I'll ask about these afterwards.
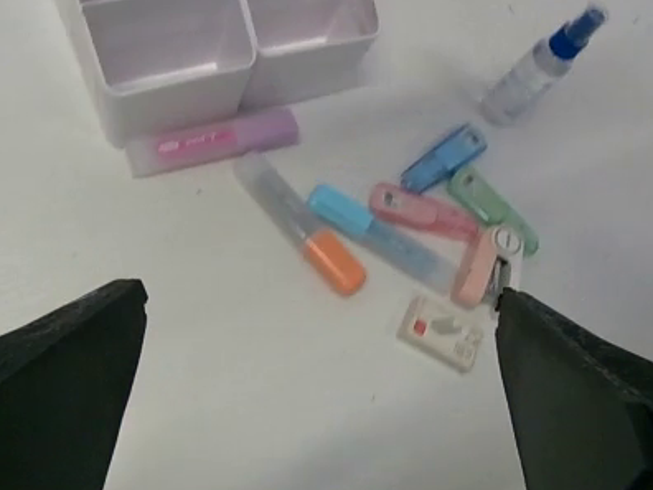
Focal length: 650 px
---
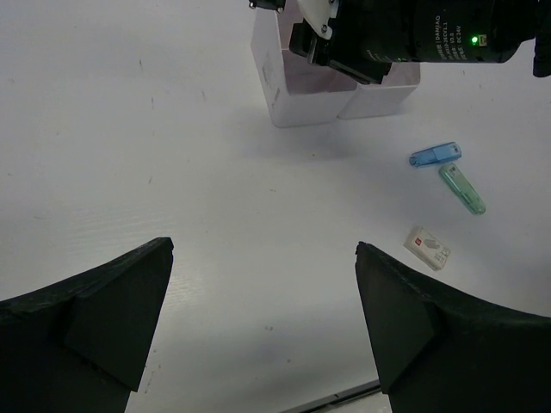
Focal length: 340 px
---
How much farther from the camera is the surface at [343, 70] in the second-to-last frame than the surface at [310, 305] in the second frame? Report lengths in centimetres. 7.9
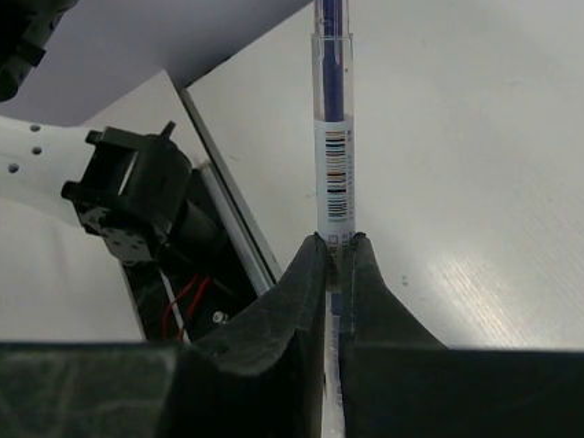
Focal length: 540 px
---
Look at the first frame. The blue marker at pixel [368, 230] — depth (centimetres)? 44.7
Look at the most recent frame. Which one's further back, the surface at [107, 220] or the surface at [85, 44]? surface at [85, 44]
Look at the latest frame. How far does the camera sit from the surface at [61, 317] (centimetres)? 57.2
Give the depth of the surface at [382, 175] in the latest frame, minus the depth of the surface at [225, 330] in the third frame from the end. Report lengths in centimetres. 7.7
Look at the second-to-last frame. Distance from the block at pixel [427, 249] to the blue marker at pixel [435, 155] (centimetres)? 14.1
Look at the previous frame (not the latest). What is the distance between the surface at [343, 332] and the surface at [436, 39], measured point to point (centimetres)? 30.4
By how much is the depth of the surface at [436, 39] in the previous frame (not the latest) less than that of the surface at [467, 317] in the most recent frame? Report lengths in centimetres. 18.4
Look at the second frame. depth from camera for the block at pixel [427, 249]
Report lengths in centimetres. 42.6
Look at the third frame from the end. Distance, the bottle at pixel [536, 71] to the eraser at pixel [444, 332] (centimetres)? 20.3
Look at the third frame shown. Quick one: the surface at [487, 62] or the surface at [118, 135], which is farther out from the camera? surface at [487, 62]
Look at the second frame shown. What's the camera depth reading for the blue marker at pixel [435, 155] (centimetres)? 47.7
